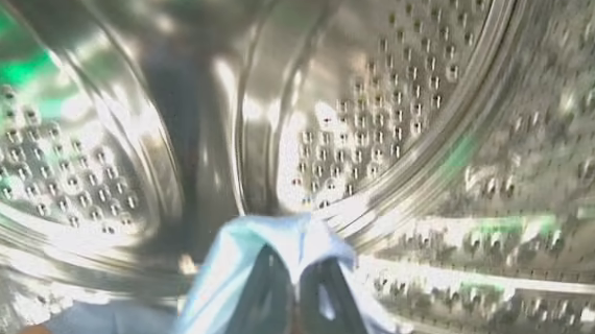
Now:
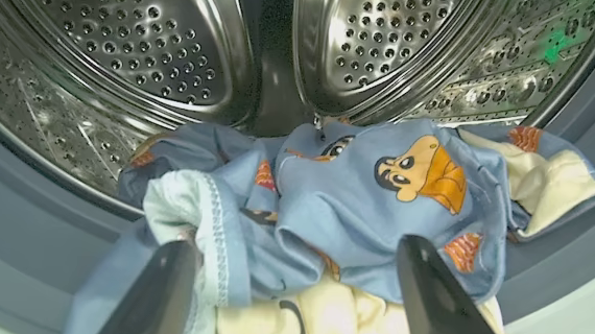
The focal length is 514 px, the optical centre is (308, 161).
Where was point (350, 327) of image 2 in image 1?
out of view
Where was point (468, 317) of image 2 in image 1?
on the gripper
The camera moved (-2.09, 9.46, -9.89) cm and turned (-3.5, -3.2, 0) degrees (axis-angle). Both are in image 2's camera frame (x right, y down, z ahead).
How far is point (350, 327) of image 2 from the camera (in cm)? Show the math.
In image 1: out of view, so can't triangulate
Estimated depth ≈ 18.2 cm
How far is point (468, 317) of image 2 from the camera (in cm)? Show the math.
In image 1: it moves with the camera, so can't triangulate
Estimated depth ≈ 8.0 cm
